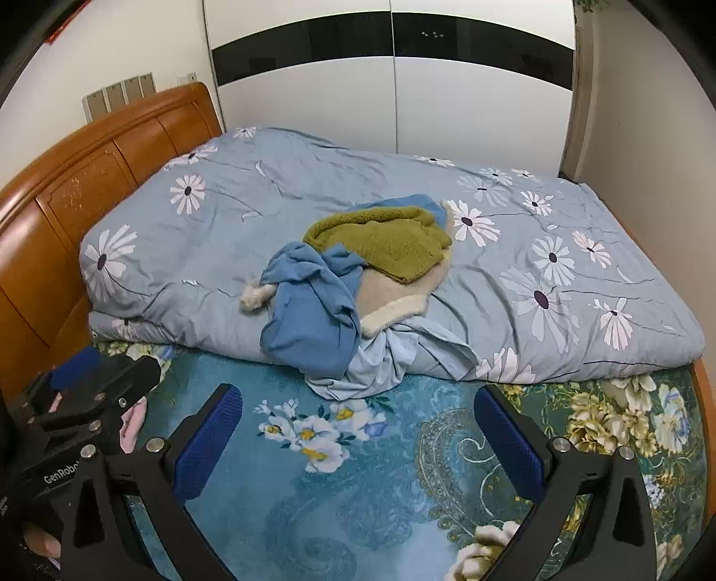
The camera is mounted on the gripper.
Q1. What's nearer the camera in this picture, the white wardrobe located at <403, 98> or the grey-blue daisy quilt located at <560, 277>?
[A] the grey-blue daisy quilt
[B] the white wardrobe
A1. A

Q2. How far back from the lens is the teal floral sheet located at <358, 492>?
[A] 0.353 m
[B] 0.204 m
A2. A

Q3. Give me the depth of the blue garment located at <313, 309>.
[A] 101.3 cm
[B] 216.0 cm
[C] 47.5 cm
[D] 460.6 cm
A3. C

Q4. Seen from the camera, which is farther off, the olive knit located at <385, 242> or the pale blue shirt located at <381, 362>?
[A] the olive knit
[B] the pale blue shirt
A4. A

